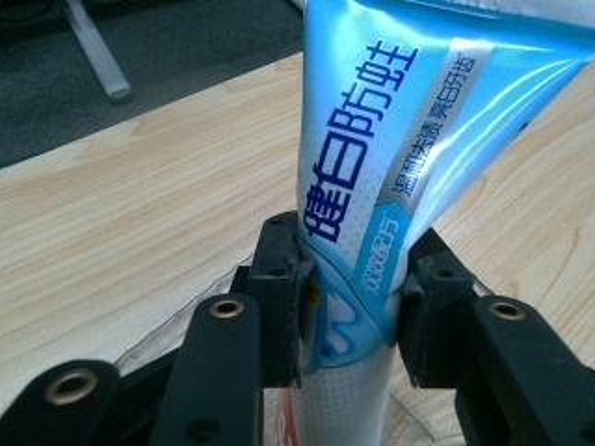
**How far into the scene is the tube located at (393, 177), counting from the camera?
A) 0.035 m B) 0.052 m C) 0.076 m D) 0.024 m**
C

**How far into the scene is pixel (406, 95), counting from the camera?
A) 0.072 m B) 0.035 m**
A

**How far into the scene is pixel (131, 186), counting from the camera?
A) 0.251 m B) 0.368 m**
A

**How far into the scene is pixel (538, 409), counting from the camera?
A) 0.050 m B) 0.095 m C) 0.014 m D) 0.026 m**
A

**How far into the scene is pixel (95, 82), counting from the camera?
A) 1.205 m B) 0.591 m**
A

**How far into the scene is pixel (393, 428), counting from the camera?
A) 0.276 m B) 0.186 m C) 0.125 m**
B

